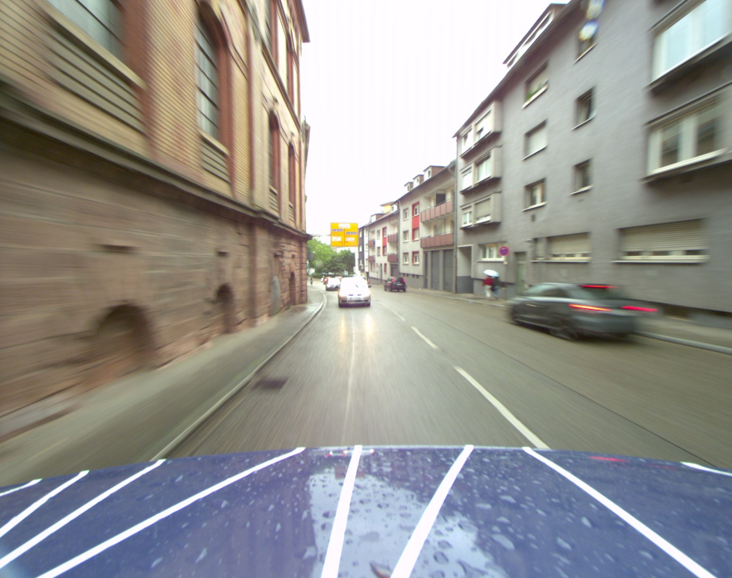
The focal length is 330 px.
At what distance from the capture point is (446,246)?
2965cm

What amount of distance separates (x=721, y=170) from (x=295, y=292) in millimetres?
15019

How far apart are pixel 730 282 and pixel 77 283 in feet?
42.8

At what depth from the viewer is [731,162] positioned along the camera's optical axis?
7738mm

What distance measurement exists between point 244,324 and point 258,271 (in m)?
1.54

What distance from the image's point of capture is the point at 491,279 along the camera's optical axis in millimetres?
19421

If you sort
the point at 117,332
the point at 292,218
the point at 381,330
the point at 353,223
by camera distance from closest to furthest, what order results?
the point at 117,332 < the point at 381,330 < the point at 292,218 < the point at 353,223

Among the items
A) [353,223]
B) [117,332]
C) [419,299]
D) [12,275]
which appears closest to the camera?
[12,275]

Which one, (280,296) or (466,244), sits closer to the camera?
(280,296)

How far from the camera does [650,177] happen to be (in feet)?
34.3

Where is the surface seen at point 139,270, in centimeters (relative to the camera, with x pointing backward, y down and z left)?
(-465, -27, 327)

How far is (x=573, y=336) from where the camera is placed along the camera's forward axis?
7555 millimetres

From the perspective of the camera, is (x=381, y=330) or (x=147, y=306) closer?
(x=147, y=306)

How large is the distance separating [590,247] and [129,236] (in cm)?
1515

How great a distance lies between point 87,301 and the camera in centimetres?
368

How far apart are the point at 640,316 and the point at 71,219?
899 centimetres

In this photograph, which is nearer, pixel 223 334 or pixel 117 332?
pixel 117 332

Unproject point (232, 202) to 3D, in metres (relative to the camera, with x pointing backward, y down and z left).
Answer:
(-7.87, -2.11, 3.27)

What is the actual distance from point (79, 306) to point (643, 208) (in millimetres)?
14269

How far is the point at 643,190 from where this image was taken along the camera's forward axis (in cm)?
1065

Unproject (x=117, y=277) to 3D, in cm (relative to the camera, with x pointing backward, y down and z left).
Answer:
(-417, -15, 322)

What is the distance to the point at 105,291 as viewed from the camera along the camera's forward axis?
3954 millimetres

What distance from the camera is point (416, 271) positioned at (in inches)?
1503
